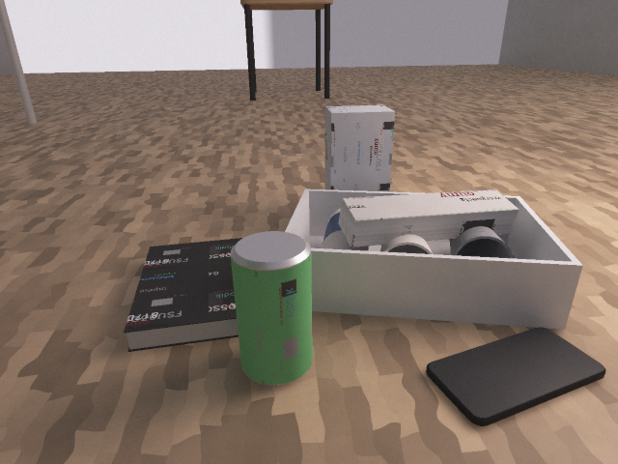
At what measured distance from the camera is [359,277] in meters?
0.450

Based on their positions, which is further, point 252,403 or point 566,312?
point 566,312

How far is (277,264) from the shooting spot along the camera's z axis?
1.064 feet

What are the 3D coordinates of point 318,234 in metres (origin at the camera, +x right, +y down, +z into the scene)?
(0.014, 0.004, 0.651)

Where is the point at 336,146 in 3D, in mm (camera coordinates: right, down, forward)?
(39, -122, 612)

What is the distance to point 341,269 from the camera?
44.9cm

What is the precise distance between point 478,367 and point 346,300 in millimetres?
146

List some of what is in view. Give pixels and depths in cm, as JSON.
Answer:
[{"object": "can", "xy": [273, 305], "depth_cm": 33.6}, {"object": "book", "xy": [183, 296], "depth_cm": 46.4}, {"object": "phone", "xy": [513, 374], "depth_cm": 37.1}, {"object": "box", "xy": [358, 148], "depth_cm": 61.6}]

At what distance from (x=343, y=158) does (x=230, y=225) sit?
0.716 feet

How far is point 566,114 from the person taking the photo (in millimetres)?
1657

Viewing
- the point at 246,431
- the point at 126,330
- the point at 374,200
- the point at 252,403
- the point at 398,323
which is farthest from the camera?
the point at 374,200

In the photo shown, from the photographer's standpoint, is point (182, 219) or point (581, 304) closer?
point (581, 304)

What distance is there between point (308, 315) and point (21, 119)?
1.852 metres

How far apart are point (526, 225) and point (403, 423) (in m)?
0.329

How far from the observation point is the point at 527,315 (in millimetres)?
440

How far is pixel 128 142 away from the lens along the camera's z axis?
129.2 centimetres

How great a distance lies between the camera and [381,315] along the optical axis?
18.32 inches

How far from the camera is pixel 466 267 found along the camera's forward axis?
1.404ft
